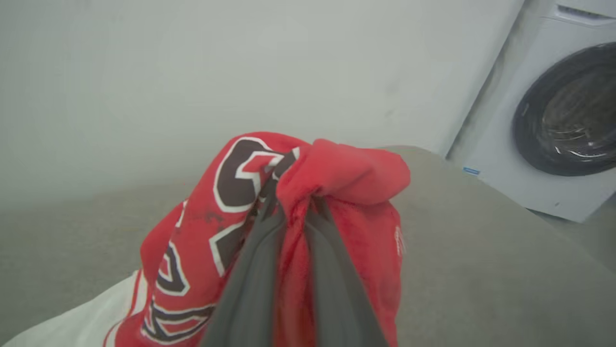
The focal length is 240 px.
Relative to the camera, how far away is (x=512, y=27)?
0.708 m

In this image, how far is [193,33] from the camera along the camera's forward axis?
43.3 cm

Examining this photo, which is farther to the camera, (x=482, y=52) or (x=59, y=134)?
(x=482, y=52)

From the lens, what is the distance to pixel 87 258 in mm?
230

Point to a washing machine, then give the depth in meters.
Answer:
(553, 120), 0.738 meters

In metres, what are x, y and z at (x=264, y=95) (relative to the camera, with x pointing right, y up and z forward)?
(-0.099, 0.173, 0.568)

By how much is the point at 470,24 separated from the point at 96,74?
3.349ft

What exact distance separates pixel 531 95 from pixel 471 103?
17.6 cm

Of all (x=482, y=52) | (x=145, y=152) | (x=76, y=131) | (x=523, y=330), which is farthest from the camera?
(x=482, y=52)

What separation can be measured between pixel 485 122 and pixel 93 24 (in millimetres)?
1072

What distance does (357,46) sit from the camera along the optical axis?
613 millimetres

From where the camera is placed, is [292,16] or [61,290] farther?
[292,16]

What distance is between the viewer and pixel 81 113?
0.417 meters

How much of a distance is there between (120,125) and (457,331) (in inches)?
24.66

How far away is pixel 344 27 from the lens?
0.567 metres

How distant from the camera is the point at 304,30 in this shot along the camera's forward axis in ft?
1.732

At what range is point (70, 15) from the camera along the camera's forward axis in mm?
342

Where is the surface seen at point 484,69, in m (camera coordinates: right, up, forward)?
(0.632, 0.345, 0.805)
